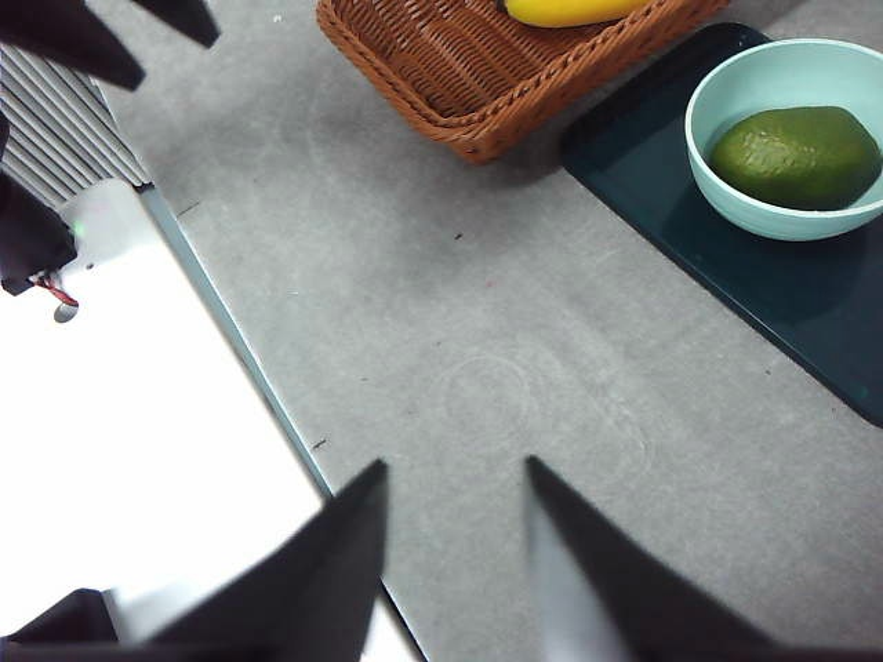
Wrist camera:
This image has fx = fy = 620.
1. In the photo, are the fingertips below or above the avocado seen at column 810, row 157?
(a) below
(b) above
a
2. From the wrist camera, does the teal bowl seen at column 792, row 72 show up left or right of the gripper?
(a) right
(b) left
a
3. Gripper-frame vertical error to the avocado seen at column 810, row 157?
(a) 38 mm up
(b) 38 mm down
a
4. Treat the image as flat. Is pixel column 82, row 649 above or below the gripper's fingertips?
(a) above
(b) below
b
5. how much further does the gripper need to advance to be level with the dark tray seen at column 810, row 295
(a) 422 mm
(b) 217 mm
b
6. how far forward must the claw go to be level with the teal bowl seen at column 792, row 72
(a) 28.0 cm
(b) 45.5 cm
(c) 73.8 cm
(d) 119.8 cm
a
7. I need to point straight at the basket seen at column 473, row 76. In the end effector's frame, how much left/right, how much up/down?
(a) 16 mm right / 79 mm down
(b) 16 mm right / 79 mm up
b
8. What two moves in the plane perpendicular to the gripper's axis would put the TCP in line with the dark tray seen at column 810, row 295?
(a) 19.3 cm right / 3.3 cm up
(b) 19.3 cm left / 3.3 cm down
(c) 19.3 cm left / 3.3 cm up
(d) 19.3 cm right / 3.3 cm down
d
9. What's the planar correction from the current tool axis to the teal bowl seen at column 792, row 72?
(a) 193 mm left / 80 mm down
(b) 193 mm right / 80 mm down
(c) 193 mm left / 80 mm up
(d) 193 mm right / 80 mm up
d
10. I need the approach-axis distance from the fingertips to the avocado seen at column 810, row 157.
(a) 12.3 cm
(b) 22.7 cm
b
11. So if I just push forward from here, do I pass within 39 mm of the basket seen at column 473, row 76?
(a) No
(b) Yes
a
